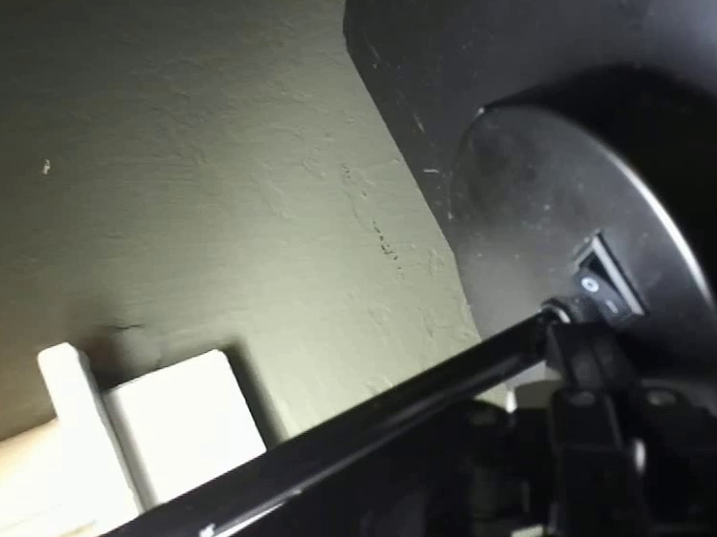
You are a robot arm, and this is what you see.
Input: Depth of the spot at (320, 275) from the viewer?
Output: 42.9 cm
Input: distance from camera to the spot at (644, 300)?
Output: 14.4 cm
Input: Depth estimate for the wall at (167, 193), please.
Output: 42.2 cm
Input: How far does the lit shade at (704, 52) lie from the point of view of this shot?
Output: I'd need a view that shows the lit shade, and this one doesn't.
